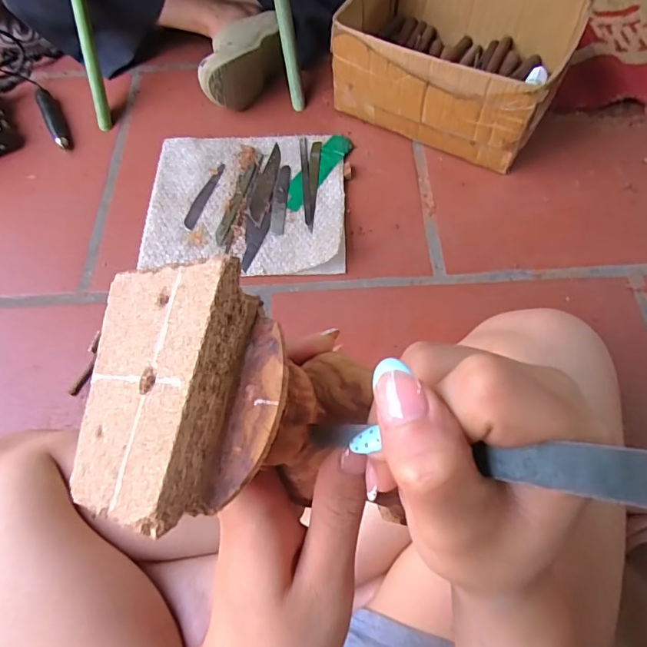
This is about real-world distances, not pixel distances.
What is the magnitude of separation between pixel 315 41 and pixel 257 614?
924 millimetres

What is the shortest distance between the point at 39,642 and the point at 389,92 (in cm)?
76.5

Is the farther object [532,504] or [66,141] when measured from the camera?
[66,141]

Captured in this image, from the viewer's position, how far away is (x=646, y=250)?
2.129 feet

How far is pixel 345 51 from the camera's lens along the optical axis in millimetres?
691

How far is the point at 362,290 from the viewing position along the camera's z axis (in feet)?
2.096

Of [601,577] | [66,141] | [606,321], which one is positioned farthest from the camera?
[66,141]

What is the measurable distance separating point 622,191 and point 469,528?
0.757m

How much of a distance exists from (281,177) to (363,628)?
2.040 ft

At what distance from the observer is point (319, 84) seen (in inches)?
33.29

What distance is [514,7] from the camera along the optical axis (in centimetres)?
74.7

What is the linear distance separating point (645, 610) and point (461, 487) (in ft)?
1.569

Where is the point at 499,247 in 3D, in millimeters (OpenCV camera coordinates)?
(258, -111, 661)

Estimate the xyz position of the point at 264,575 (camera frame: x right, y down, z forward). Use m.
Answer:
(-0.021, 0.089, 0.160)

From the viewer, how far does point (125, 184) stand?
2.497 ft

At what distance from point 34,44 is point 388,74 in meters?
0.806

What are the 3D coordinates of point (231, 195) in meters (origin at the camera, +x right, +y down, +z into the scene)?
(-0.149, -0.207, 0.731)

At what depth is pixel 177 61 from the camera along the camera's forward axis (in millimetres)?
923

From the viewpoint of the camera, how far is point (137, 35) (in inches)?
35.40

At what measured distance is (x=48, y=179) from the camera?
77.7 cm

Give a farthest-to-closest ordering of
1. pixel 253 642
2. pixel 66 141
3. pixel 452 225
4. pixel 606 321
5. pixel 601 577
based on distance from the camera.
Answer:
pixel 66 141, pixel 452 225, pixel 606 321, pixel 601 577, pixel 253 642

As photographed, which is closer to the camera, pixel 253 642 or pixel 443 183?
pixel 253 642

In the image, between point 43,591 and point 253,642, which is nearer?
point 253,642
